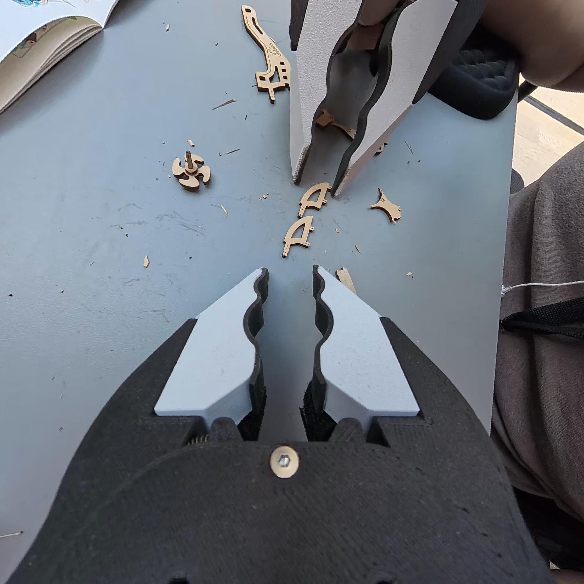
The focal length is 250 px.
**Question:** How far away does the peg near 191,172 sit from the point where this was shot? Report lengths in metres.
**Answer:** The peg near 191,172 sits about 0.146 m away.

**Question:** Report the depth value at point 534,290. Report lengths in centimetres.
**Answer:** 19.6 cm, roughly.

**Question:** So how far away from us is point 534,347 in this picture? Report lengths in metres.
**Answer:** 0.193 m from the camera.

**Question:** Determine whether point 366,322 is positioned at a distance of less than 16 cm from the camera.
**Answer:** Yes

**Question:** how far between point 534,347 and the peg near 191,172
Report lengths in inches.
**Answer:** Best guess: 11.1 in.

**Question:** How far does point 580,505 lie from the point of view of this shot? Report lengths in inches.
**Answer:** Somewhere near 6.5 in.

